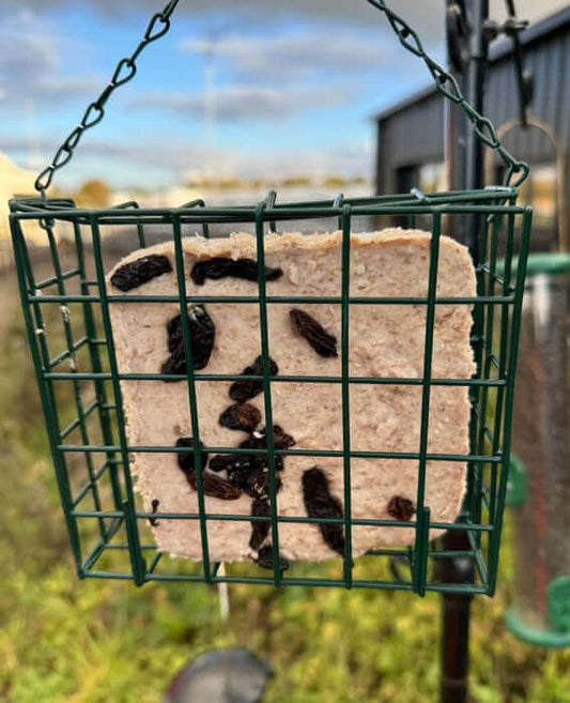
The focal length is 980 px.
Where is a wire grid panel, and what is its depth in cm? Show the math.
Position in the image: (101, 411)
Opposite edges: (36, 368), (511, 402)
Size in pixels = √((511 - 36)² + (402 - 368)²) = 476 px
Real size ≈ 15.1 cm
Depth = focal length × real size / size in pixels = 980 × 15.1 / 476 = 31.1 cm
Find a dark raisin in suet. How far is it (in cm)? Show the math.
Position in the image: (230, 270)
Opposite edges: (193, 270), (282, 272)
Size in pixels = √((282 - 193)² + (272 - 270)²) = 89 px
Real size ≈ 2.5 cm
Depth = focal length × real size / size in pixels = 980 × 2.5 / 89 = 27.5 cm
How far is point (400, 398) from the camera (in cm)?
28.2
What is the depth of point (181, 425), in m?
0.289
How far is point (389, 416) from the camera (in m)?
0.282
